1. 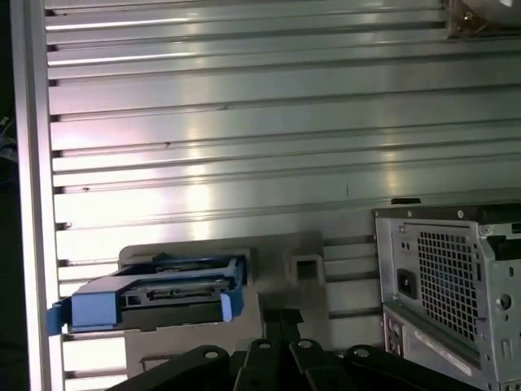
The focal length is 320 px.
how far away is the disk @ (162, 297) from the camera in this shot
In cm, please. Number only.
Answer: 19.6
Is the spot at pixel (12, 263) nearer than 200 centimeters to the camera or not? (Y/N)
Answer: Y
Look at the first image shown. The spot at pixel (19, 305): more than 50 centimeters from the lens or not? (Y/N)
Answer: Y
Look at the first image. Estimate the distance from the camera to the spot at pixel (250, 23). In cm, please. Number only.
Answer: 36.6
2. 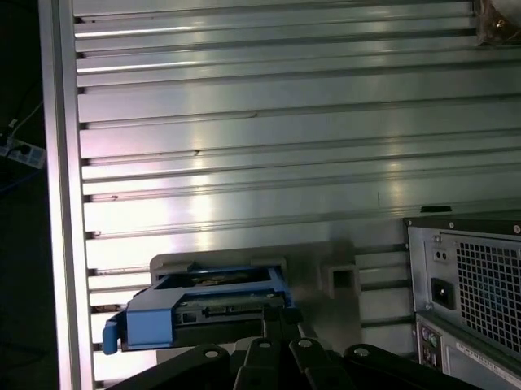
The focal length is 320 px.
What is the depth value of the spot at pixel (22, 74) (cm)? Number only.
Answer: 118.9
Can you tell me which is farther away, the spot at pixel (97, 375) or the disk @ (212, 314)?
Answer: spot at pixel (97, 375)
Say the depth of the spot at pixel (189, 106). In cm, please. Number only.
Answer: 35.8
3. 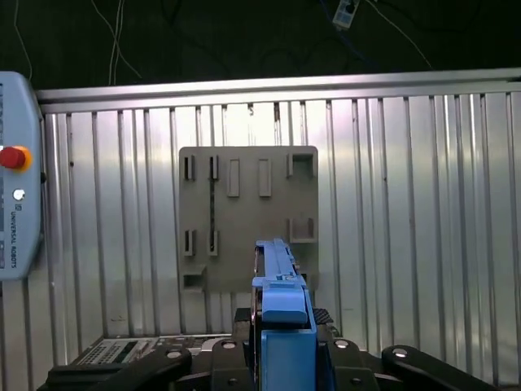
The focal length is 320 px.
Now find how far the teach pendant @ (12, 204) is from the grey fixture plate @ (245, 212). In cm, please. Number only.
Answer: 33.1
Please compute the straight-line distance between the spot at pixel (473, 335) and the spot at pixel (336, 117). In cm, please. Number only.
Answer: 40.0
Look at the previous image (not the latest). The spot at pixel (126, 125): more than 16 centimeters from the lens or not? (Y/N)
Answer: Y
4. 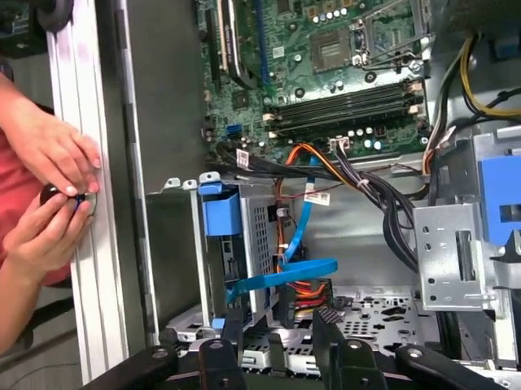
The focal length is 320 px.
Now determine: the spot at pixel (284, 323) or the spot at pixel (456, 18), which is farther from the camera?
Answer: spot at pixel (456, 18)
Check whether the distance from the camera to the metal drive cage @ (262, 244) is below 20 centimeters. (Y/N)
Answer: N
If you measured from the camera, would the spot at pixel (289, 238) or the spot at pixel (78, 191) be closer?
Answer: spot at pixel (289, 238)
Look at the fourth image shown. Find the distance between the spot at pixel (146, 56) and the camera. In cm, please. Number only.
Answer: 28.2
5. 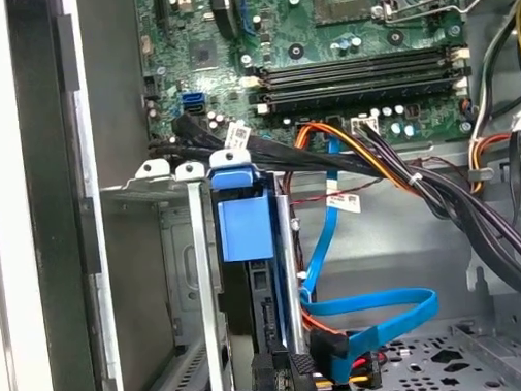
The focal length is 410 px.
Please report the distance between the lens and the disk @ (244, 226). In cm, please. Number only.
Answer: 17.5
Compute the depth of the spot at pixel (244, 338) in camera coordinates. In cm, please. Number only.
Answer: 17.8
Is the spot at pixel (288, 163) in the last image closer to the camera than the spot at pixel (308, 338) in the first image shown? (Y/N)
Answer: Y
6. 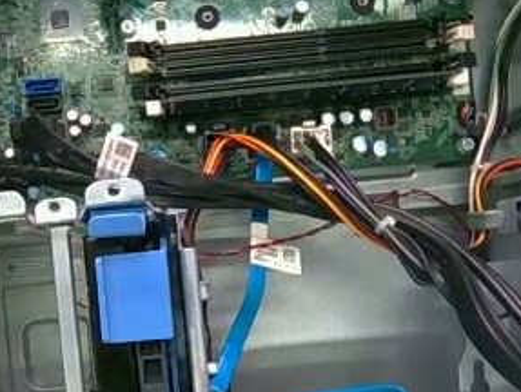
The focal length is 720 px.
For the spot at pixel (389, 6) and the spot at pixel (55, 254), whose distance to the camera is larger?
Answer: spot at pixel (389, 6)
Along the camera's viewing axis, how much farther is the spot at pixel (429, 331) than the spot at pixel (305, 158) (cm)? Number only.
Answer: 5.1
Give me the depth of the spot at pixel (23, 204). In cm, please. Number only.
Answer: 20.5
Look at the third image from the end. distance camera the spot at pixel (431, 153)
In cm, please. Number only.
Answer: 29.5
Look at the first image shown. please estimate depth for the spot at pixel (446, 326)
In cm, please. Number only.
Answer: 25.1
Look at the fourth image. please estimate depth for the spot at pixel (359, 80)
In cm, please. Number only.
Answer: 33.6
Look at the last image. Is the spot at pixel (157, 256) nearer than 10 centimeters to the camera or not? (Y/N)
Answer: N
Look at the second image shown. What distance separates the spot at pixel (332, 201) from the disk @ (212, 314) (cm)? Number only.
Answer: 20.7
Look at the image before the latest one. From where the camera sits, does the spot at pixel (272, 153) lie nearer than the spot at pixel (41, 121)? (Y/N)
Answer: N
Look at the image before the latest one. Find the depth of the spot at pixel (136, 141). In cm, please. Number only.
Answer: 27.8
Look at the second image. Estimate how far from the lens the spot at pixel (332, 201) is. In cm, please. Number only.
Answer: 35.6
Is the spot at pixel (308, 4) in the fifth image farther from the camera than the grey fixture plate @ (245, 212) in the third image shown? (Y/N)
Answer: N
